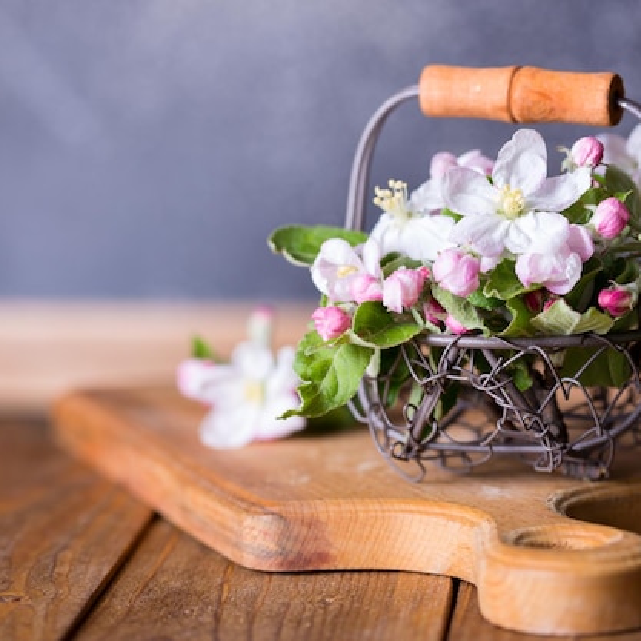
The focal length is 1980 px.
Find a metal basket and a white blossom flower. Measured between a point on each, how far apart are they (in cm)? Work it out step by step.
Metal basket: at (481, 369), depth ≈ 64.9 cm
White blossom flower: at (509, 194), depth ≈ 59.5 cm
Difference across the image ≈ 5.4 cm
Depth difference = 64.9 - 59.5 = 5.4 cm
Distance = √(difference across the image² + depth difference²) = √(5.4² + 5.4²) = 7.6 cm
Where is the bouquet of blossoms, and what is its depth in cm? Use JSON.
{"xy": [506, 265], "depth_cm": 59.8}
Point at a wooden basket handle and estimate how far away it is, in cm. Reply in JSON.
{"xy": [521, 94], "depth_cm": 63.8}
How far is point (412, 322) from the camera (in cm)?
62.6
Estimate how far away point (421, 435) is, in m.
0.66
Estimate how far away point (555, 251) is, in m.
0.59
